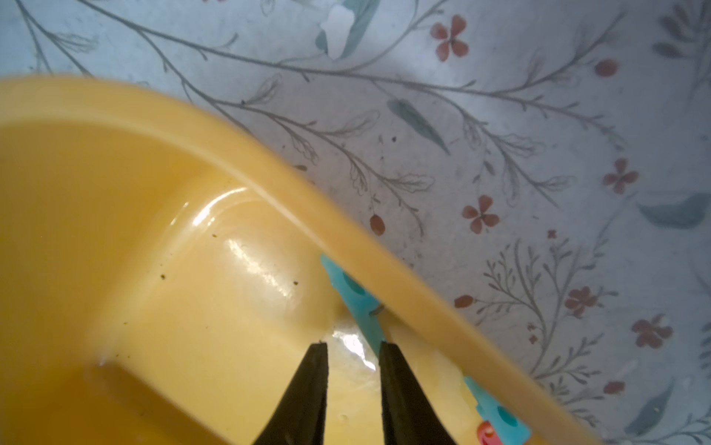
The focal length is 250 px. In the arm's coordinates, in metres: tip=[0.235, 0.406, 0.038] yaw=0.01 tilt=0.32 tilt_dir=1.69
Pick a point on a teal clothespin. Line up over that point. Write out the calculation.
Teal clothespin: at (355, 294)
Going straight down, the gripper lands at: (355, 337)
Gap right in the image ≈ 0.000 m
Gap up in the image ≈ 0.024 m
Image right, in the arm's axes = (cos(yaw), sin(yaw)) = (cos(0.01), sin(0.01)) = (1.000, 0.010)
Image up, in the arm's axes = (-sin(yaw), cos(yaw)) = (-0.010, 1.000)
Move = gap right * image right + gap up * image up = 0.000 * (1.000, 0.010) + 0.024 * (-0.010, 1.000) = (0.000, 0.024) m
Target = tip + move = (0.235, 0.406) + (0.000, 0.024) = (0.235, 0.430) m
Distance to move = sqrt(0.000^2 + 0.024^2) = 0.024 m
Lined up to begin with (within 0.02 m)? 0.024 >= 0.02, so no
